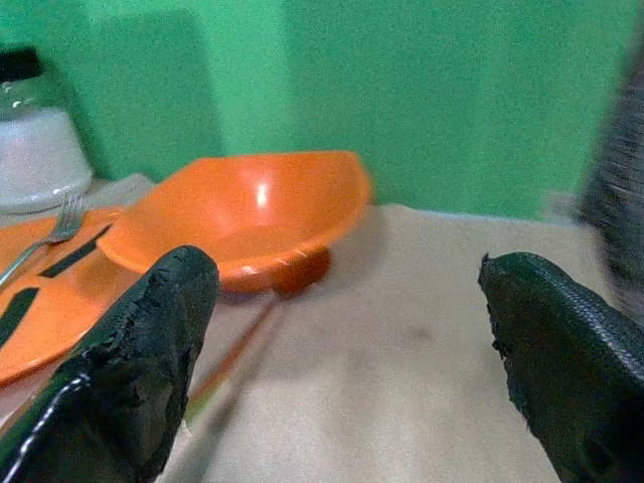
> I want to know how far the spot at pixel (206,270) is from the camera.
Somewhere near 9.3cm.
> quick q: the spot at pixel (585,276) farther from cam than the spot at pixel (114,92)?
no
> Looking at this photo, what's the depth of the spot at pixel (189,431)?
20.3cm or so.
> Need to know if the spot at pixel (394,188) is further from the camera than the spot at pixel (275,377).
yes
